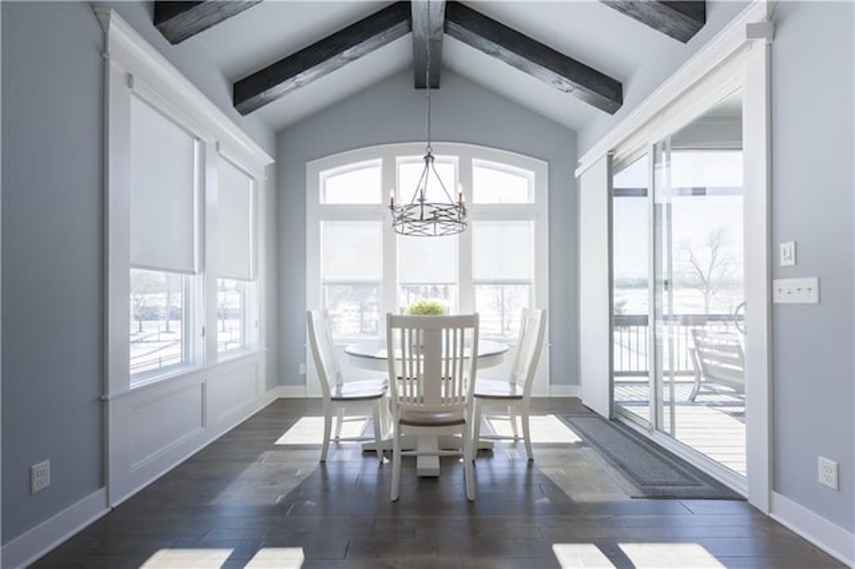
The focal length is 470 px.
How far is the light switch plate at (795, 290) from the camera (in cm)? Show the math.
Edges: (772, 291), (819, 290)
Physical span ~ 21.9 cm
Span in pixels = sqrt((819 - 772)**2 + (291 - 290)**2) = 47 px
Distance = focal length * physical span / span in pixels = 470 * 21.9 / 47 = 219.0 cm
